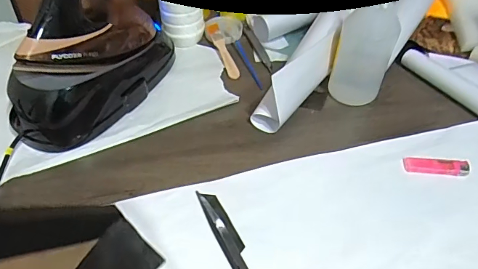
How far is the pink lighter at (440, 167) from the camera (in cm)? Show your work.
Opposite edges: (402, 164), (469, 168)
Physical size parallel to the image plane ≈ 9.0 cm
Size in pixels = √((469 - 402)² + (168 - 164)²) = 67 px
Focal length ≈ 410 px
Depth = focal length · physical size / size in pixels = 410 · 9.0 / 67 = 55.1 cm
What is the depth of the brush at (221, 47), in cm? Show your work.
Opposite edges: (209, 23), (236, 79)
Physical size parallel to the image plane ≈ 10.9 cm
Size in pixels = √((236 - 209)² + (79 - 23)²) = 62 px
Depth = focal length · physical size / size in pixels = 410 · 10.9 / 62 = 72.1 cm
